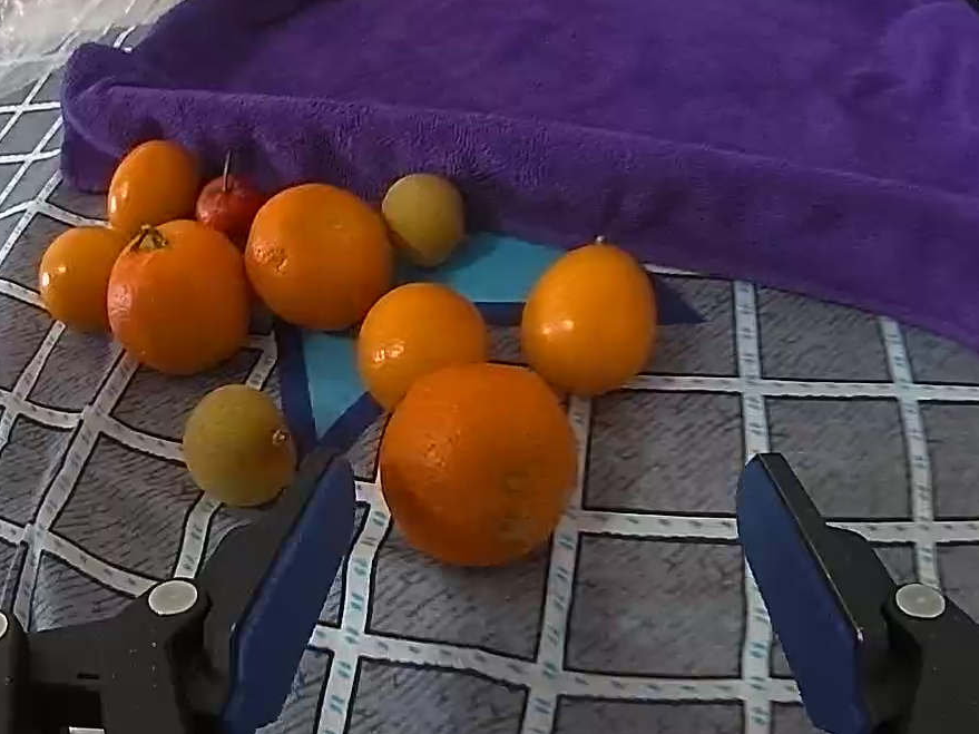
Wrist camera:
Poking the purple towel at (775, 107) so it moves away from the image's vertical centre line: left or right side?

left

Compared with panning left, does panning the camera right carry less or more chance of the purple towel at (775, 107) blocking the middle of the view?

more

